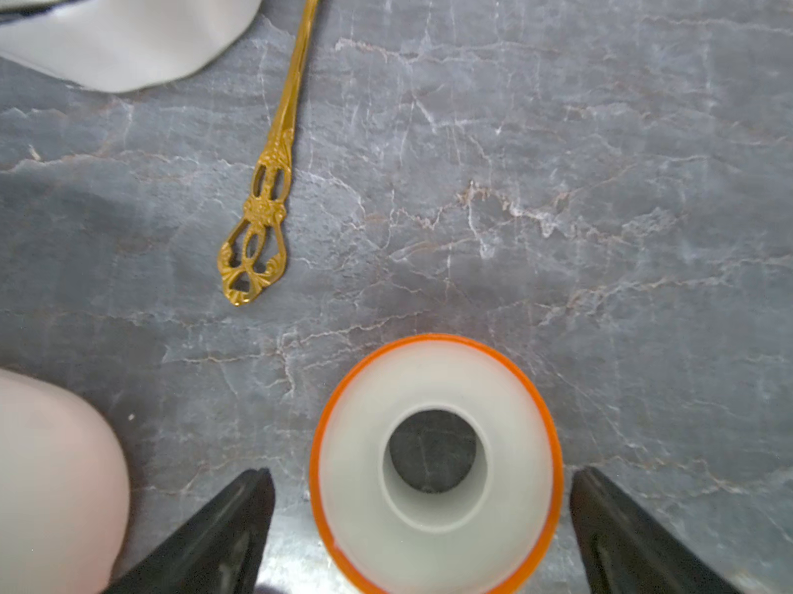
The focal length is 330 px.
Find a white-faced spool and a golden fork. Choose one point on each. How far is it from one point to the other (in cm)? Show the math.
White-faced spool: at (465, 539), depth ≈ 9.7 cm
Golden fork: at (247, 275), depth ≈ 12.6 cm
Gap in the image plane ≈ 10.7 cm
Depth gap = 12.6 − 9.7 = 2.9 cm
Total distance = √(gap in the image plane² + depth gap²) = √(10.7² + 2.9²) = 11.1 cm
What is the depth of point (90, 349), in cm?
12.3
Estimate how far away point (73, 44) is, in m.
0.104
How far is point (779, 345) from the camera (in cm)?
12.3
